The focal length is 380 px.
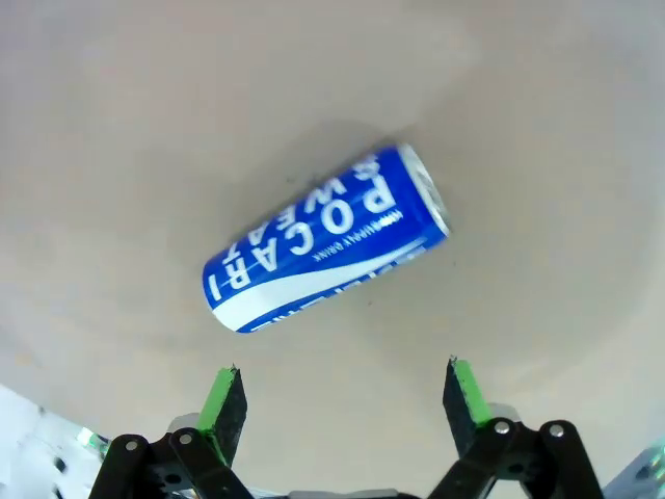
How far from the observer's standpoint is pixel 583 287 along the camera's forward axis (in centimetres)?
20.7

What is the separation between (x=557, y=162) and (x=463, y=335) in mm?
127

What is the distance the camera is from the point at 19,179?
9.38 inches

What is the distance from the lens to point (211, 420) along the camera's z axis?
0.11m

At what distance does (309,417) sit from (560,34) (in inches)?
13.12

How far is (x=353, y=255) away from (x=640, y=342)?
245 millimetres

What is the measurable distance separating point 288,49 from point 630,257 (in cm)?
23.9

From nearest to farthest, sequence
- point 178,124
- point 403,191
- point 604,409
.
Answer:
point 403,191 → point 178,124 → point 604,409

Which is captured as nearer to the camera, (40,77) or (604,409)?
(40,77)

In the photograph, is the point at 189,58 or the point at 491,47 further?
the point at 189,58

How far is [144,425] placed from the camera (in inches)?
15.33

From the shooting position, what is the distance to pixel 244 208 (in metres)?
0.22

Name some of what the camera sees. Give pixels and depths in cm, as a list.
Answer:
- beige table (126, 125): 20.3 cm

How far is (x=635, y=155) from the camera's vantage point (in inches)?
6.32

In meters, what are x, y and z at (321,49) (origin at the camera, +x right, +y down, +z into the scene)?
(-0.006, -0.104, 0.168)

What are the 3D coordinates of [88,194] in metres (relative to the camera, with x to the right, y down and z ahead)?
(-0.179, -0.047, 0.234)

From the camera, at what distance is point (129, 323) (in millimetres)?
295

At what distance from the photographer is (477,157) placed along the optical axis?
182 millimetres
